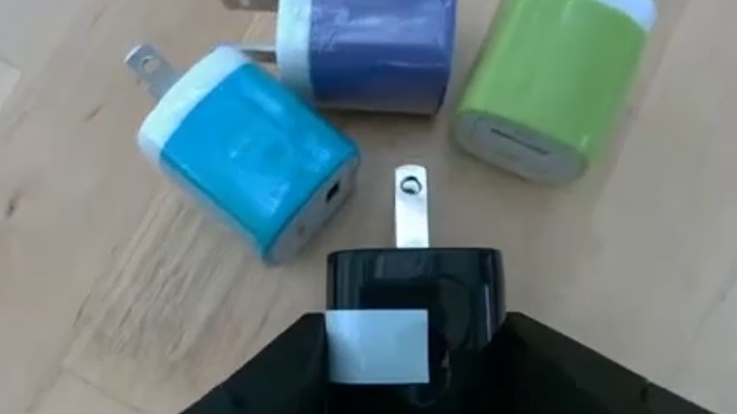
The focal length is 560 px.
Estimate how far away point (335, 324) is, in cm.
9.6
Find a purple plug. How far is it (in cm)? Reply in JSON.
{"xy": [368, 30], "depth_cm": 10.4}
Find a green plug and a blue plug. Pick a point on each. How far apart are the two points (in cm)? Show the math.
Green plug: at (555, 71), depth ≈ 10.1 cm
Blue plug: at (247, 151), depth ≈ 10.2 cm
Offset across the image ≈ 5.8 cm
Depth offset = 10.2 - 10.1 = 0.1 cm
Distance = sqrt(offset across the image^2 + depth offset^2) = sqrt(5.8^2 + 0.1^2) = 5.8 cm
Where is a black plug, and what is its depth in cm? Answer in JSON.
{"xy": [417, 357], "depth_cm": 9.4}
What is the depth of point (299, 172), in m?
0.102
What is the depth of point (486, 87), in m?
0.104
